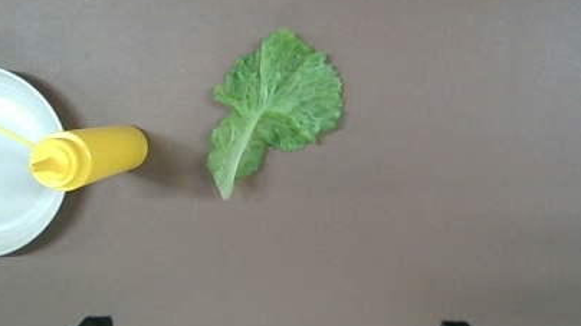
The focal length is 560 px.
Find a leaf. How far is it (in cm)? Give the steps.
Pixel: (281, 89)
Edge pixels: (212, 140), (330, 63)
Size in pixels = sqrt((330 - 212)^2 + (140 - 63)^2) = 141 px
Actual size: about 14.2 cm
Distance = focal length * actual size / size in pixels = 560 * 14.2 / 141 = 56.4 cm
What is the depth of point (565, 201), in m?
0.562
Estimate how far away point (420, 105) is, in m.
0.564
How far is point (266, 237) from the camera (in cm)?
57.6
